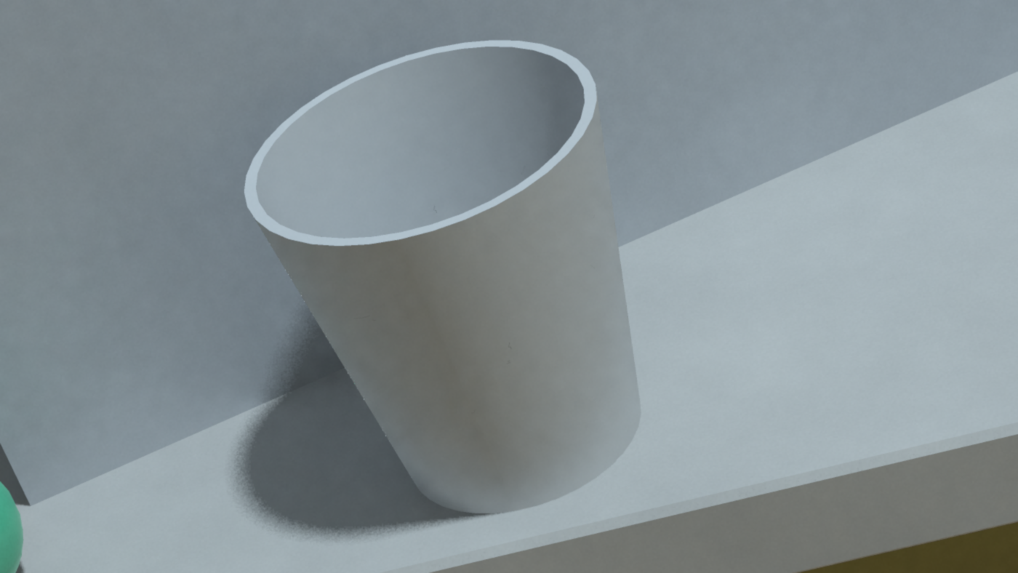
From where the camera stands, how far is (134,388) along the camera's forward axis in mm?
762

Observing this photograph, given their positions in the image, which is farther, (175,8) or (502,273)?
(175,8)

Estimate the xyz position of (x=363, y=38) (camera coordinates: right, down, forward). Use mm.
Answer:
(-38, -65, 737)

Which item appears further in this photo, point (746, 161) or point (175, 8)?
point (746, 161)

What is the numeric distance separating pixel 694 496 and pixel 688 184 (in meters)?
0.130

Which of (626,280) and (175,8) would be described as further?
(626,280)

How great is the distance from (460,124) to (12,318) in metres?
0.131

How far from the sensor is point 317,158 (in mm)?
712

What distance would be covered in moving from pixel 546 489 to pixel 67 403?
0.469 feet

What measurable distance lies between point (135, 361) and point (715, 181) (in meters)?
0.171

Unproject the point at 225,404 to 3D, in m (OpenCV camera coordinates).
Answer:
(-0.079, 0.033, 0.773)

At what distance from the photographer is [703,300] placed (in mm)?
756

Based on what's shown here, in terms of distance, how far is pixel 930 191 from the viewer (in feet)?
2.522

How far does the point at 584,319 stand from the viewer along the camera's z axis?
26.71 inches

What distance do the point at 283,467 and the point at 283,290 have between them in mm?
50

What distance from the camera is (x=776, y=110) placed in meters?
0.787

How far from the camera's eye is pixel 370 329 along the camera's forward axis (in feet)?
2.191

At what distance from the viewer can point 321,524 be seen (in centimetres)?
72.2

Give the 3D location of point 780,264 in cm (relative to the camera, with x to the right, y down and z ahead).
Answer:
(7.4, -0.6, 76.0)

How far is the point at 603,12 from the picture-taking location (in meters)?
0.756

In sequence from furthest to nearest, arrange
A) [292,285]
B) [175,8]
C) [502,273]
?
[292,285] > [175,8] > [502,273]

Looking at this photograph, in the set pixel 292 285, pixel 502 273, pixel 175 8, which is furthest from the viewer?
pixel 292 285

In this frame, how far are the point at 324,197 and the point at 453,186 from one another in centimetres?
3.6
